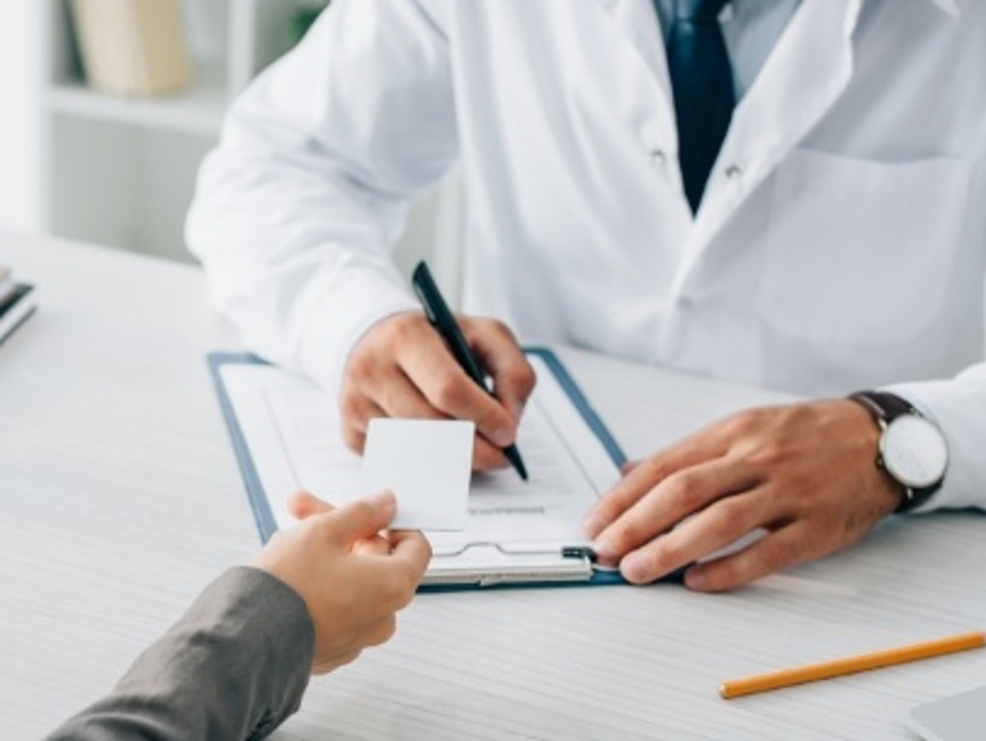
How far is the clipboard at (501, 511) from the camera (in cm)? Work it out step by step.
Edge pixels: (234, 453), (620, 448)
Real span ≈ 26.9 cm
Apparent span = √((620 − 234)² + (453 − 448)²) = 386 px
Focal length ≈ 1730 px
Depth = focal length × real span / apparent span = 1730 × 26.9 / 386 = 120.6 cm
